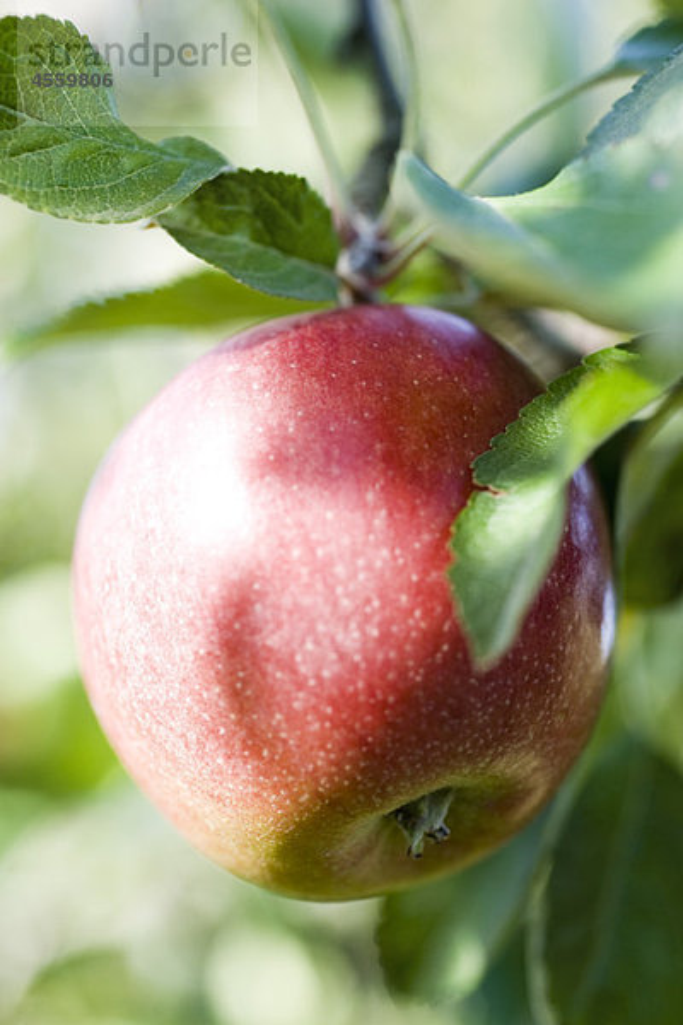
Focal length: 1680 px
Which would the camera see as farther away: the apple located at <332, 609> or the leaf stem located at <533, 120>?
The leaf stem
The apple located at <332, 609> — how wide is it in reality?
7.3 centimeters
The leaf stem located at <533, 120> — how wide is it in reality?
0.2 centimeters
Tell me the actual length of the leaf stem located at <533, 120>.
3.1 centimeters
